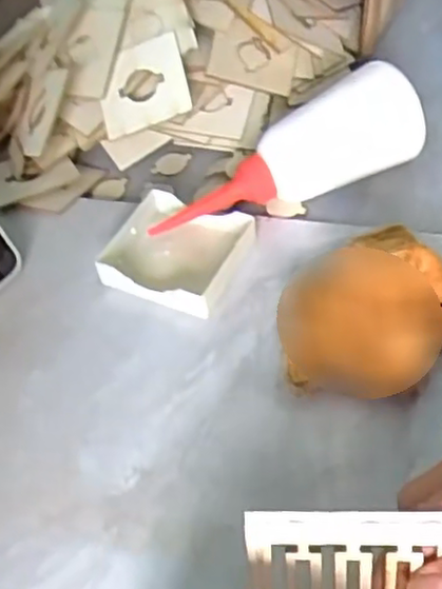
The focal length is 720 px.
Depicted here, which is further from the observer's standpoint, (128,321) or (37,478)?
(128,321)

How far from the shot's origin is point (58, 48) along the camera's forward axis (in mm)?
534

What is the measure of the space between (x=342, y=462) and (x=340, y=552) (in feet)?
0.260

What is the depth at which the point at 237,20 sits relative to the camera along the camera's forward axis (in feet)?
1.748

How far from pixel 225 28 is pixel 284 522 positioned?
1.259ft

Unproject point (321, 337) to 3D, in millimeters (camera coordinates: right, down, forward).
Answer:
(51, 22, 369)

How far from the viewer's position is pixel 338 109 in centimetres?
45.6

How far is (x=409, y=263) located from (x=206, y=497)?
0.513ft

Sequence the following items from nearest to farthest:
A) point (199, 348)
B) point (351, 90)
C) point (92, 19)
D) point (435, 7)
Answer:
point (199, 348) < point (351, 90) < point (92, 19) < point (435, 7)

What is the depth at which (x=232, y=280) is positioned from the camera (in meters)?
0.426

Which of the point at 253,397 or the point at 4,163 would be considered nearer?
the point at 253,397

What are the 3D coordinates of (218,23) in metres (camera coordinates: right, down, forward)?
(-0.001, -0.197, 0.532)

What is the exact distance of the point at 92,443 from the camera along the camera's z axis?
1.220 ft

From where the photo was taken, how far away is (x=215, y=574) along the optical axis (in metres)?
0.319

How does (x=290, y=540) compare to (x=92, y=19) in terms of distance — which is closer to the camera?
(x=290, y=540)

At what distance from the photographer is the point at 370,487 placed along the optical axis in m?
0.340

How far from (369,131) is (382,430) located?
0.199 metres

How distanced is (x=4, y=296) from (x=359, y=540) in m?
0.275

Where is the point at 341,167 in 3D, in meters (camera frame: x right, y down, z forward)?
(0.077, -0.082, 0.466)

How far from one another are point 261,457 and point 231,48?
0.312 meters

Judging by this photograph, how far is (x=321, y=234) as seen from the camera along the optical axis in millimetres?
461

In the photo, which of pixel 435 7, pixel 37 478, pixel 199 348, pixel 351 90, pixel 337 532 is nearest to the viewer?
pixel 337 532

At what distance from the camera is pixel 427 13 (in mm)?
595
